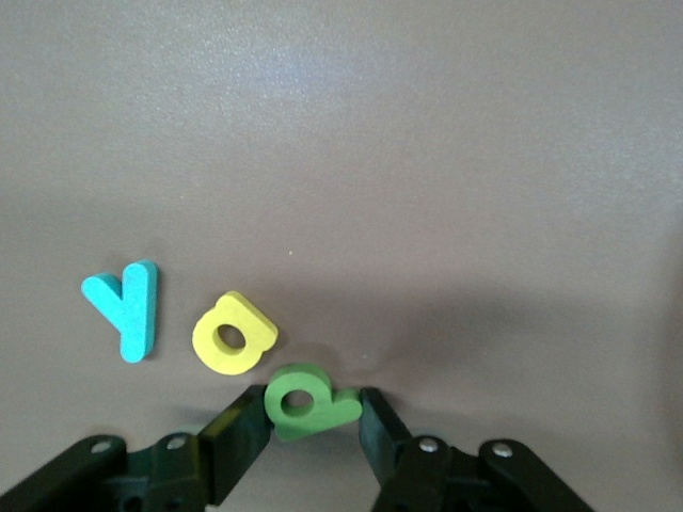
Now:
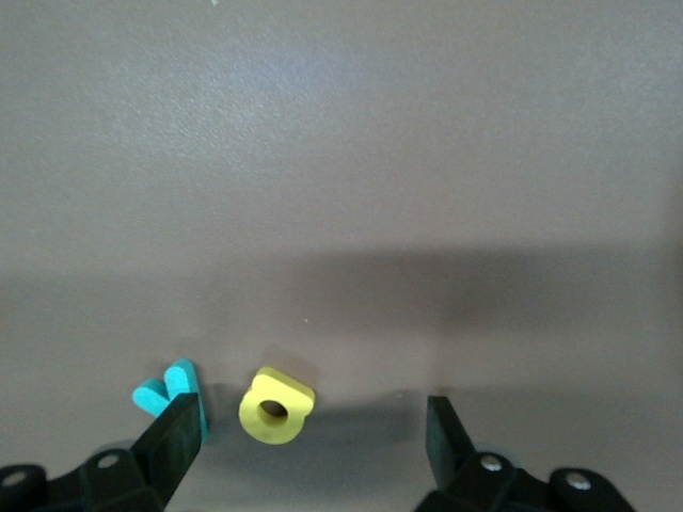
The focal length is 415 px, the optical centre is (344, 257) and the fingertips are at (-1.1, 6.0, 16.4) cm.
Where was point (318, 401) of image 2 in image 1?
[279, 341]
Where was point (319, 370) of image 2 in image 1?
[288, 310]
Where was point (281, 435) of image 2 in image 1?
[232, 365]
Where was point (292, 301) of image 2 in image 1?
[280, 231]
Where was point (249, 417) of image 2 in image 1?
[202, 338]
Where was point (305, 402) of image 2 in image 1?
[267, 336]
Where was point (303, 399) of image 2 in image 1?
[266, 333]
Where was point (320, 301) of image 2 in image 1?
[310, 236]
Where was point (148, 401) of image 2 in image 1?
[99, 295]
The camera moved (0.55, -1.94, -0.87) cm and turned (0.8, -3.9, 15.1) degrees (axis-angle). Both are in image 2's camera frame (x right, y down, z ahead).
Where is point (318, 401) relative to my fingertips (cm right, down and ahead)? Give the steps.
Match in image 1: (279, 341)
Lens distortion: small
Corrected for the turn = (279, 341) rotated by (-0.8, 3.9, -15.1) degrees = (332, 357)
Shift in y = 357 - 401 = -44 px
Pixels from centre = 357 - 257 = 100 px
Depth = (focal length * move down - pixels from centre * move ahead) / shift = (415 * (-1.94) - 100 * (-0.87)) / (-44) = (-805.1 - (-87)) / (-44) = -718.1 / (-44) = 16.3 cm
Right of the camera = (x - centre x) * depth / focal length = (318 - 344) * 16.3 / 415 = -1.0 cm
Down from the camera = (y - centre y) * depth / focal length = (401 - 257) * 16.3 / 415 = 5.7 cm
From the fingertips = (right, down, depth) - fingertips = (-1.0, 5.7, 16.3) - (-1.1, 6.0, 16.4) = (0.1, -0.3, -0.1) cm
Between the fingers? yes
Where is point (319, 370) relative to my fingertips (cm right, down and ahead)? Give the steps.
Match in image 1: (288, 310)
Lens distortion: small
Corrected for the turn = (288, 310) rotated by (-0.8, 3.9, -15.1) degrees = (333, 325)
Shift in y = 325 - 370 = -45 px
Pixels from centre = 325 - 257 = 68 px
Depth = (focal length * move down - pixels from centre * move ahead) / shift = (415 * (-1.94) - 68 * (-0.87)) / (-45) = (-805.1 - (-59.16)) / (-45) = -745.94 / (-45) = 16.6 cm
Right of the camera = (x - centre x) * depth / focal length = (319 - 344) * 16.6 / 415 = -1.0 cm
Down from the camera = (y - centre y) * depth / focal length = (370 - 257) * 16.6 / 415 = 4.5 cm
From the fingertips = (right, down, depth) - fingertips = (-1.0, 4.5, 16.6) - (-1.1, 6.0, 16.4) = (0.1, -1.5, 0.2) cm
Between the fingers? maybe
